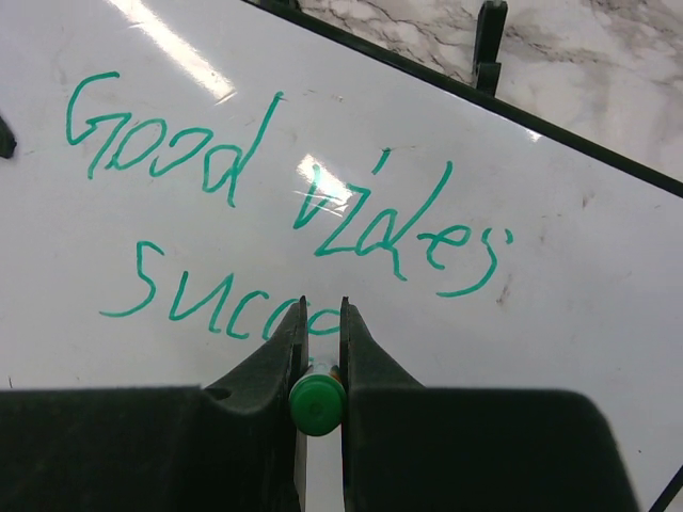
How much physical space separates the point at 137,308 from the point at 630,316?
247 mm

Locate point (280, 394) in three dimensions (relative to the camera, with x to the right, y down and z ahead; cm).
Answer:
(-1.2, 2.5, 7.7)

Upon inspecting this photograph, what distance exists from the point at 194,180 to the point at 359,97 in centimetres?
8.9

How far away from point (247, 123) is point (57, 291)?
14.3 centimetres

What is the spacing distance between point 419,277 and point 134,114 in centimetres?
15.8

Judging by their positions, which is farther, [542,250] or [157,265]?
[157,265]

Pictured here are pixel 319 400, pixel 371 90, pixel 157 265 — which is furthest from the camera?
pixel 157 265

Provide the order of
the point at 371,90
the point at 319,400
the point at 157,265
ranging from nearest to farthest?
1. the point at 319,400
2. the point at 371,90
3. the point at 157,265

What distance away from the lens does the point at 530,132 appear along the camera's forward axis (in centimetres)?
18.6

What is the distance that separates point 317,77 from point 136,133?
0.09 meters

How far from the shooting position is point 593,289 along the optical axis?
19.3 centimetres

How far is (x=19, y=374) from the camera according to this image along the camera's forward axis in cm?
24.5

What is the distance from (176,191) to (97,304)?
0.08 meters

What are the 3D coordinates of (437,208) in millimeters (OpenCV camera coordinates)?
(43, -23, 196)

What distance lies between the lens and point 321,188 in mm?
199

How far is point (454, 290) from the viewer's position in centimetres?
20.0

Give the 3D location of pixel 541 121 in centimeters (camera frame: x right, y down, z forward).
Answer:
(8.8, -6.1, 18.5)

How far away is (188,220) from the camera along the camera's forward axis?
0.21m

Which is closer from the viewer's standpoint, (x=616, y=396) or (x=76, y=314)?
(x=616, y=396)

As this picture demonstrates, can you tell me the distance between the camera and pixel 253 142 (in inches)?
7.80

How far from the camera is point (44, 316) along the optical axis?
234 mm

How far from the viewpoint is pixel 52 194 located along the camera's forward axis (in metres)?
0.21

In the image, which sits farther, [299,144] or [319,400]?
[299,144]
